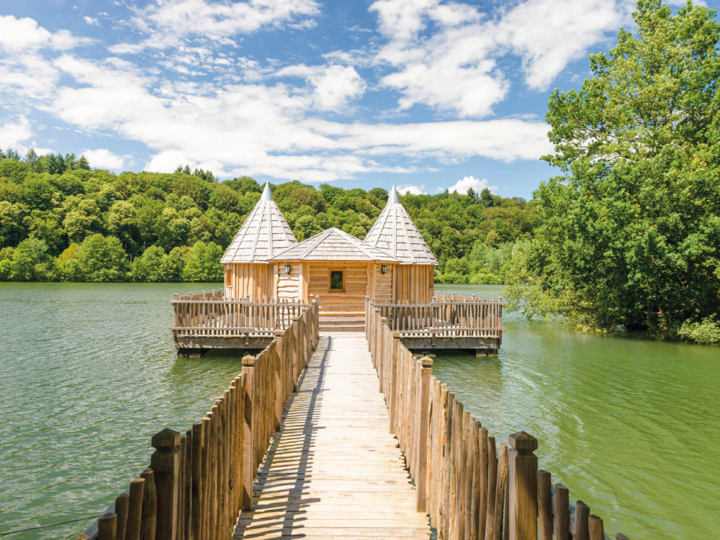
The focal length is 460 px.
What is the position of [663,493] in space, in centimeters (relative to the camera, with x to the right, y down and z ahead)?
(480, 354, 734)

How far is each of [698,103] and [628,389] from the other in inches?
727

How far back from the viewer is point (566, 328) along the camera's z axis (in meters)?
28.3

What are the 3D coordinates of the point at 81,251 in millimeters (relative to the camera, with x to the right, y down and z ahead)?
(-47553, -3137, 79250)

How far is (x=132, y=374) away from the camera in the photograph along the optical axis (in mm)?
15172

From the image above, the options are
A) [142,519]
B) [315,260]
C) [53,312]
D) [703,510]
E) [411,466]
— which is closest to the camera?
[142,519]

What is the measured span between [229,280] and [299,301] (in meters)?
7.21

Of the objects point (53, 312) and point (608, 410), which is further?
point (53, 312)

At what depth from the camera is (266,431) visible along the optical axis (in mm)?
5637

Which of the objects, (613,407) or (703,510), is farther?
(613,407)

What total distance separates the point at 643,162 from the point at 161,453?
2579cm

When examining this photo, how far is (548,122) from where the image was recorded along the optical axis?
94.9 ft

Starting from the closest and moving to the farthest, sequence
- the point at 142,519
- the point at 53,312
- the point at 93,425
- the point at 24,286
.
the point at 142,519
the point at 93,425
the point at 53,312
the point at 24,286

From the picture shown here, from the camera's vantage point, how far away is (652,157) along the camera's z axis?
24.0 meters

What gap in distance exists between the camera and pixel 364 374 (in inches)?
416

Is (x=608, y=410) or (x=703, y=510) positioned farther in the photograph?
(x=608, y=410)

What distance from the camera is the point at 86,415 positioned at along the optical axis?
10.9 meters

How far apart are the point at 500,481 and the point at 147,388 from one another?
12767mm

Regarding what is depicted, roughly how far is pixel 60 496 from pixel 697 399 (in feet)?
49.2

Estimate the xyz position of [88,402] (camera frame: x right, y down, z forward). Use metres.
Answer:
(-7.06, 3.43, 12.05)

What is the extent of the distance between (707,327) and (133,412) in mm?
24749

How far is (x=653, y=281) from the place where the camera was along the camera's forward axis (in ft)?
76.7

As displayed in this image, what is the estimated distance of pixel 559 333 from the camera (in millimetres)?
26094
